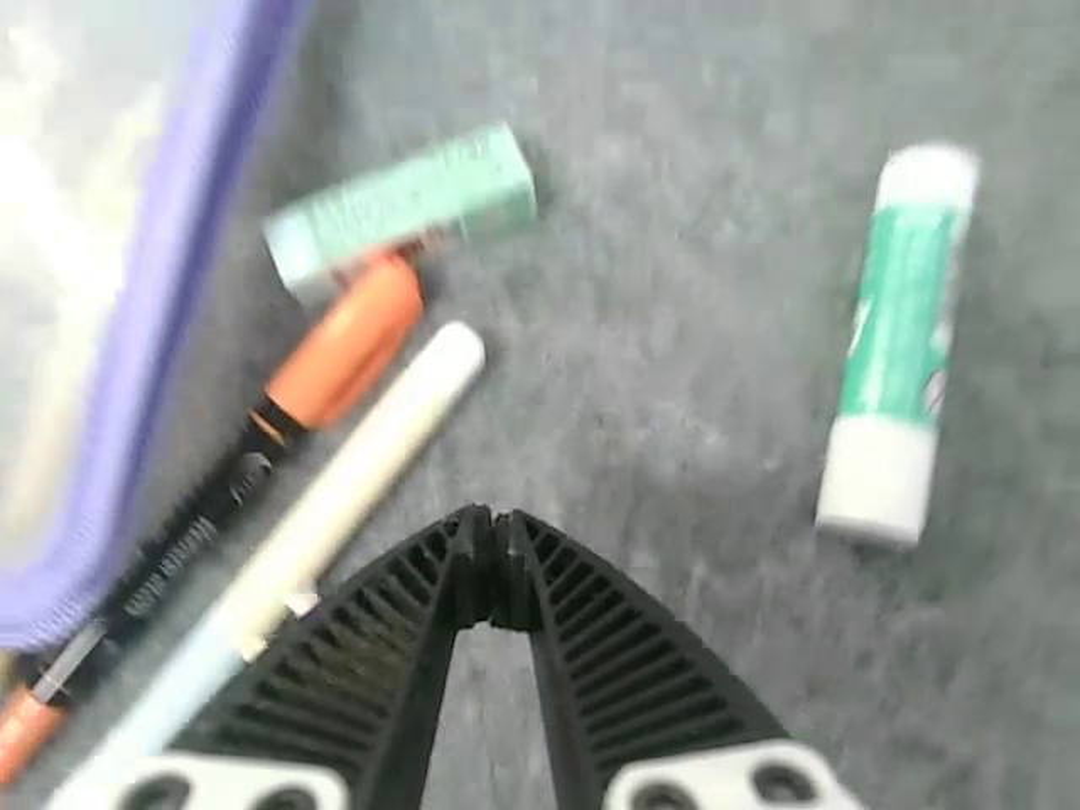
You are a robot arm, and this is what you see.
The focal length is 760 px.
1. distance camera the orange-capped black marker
The depth of the orange-capped black marker is 16.6 cm.
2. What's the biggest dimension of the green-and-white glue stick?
From one end to the other, the green-and-white glue stick is roughly 8.5 cm.
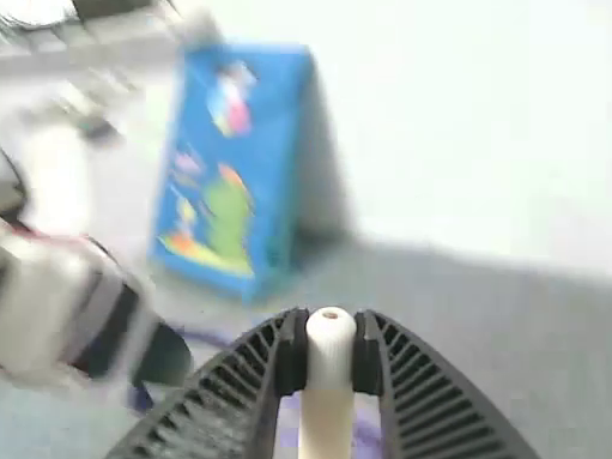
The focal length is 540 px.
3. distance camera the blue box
The depth of the blue box is 59.6 cm.
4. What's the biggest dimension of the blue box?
From one end to the other, the blue box is roughly 27.4 cm.
